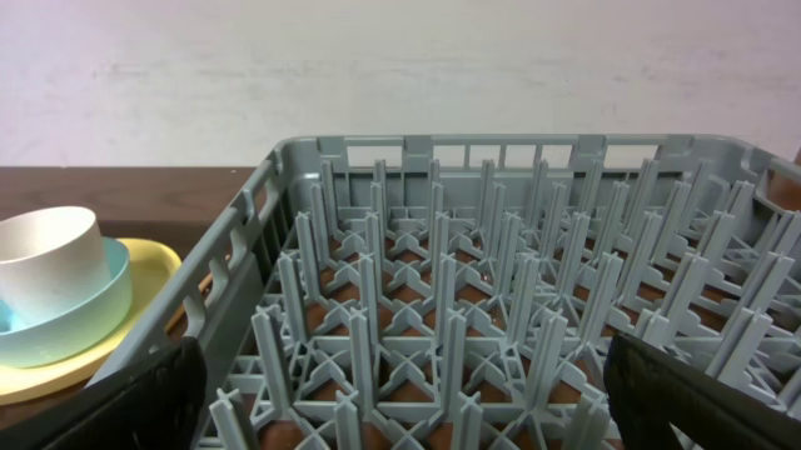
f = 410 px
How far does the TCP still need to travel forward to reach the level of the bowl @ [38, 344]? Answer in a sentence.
I'd say 14.5 centimeters.

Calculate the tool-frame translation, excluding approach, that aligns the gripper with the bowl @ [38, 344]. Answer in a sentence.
Go 24.9 centimeters to the left and 12.1 centimeters down.

